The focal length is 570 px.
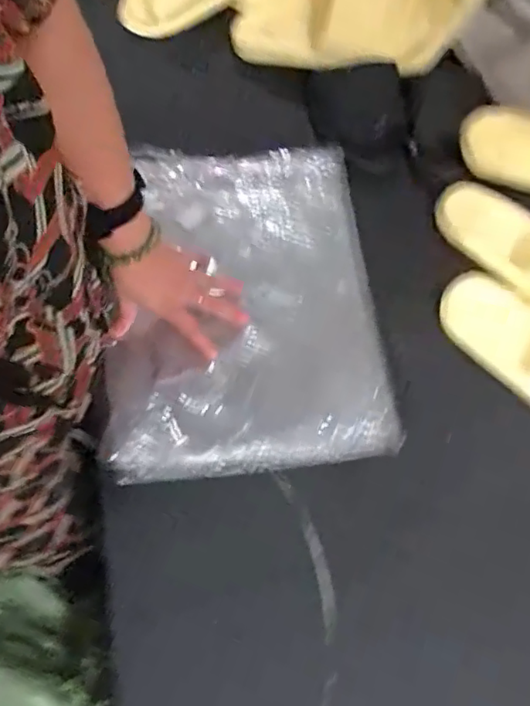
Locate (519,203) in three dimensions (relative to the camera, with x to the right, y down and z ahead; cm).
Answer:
(32.1, -18.9, 73.1)

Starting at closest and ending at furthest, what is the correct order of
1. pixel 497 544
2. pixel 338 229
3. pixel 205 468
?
pixel 205 468 < pixel 497 544 < pixel 338 229

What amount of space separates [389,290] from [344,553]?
319 millimetres

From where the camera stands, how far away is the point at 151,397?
609 millimetres

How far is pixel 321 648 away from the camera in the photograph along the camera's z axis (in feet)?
2.11

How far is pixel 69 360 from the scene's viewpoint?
400mm

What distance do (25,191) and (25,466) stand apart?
278mm

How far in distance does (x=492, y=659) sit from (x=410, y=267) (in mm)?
450

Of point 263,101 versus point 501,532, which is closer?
point 501,532

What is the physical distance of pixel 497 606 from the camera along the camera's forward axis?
63.1cm

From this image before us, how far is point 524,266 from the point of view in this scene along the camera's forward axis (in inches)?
27.15

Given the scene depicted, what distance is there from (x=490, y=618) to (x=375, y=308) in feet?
1.20

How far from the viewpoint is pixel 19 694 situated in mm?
649

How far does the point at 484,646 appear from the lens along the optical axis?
62.4cm

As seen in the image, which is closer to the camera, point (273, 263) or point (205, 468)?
point (205, 468)

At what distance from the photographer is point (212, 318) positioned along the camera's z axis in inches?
25.40

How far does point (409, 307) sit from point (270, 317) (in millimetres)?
171

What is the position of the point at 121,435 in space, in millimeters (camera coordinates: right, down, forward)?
(-146, 84, 583)

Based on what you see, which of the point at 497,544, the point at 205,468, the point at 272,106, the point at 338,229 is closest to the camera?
the point at 205,468

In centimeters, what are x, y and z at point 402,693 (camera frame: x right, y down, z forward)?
(14.8, 36.7, 62.0)

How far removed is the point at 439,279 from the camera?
2.330 feet

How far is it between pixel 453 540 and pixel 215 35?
743 mm

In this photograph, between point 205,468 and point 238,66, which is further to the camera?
point 238,66
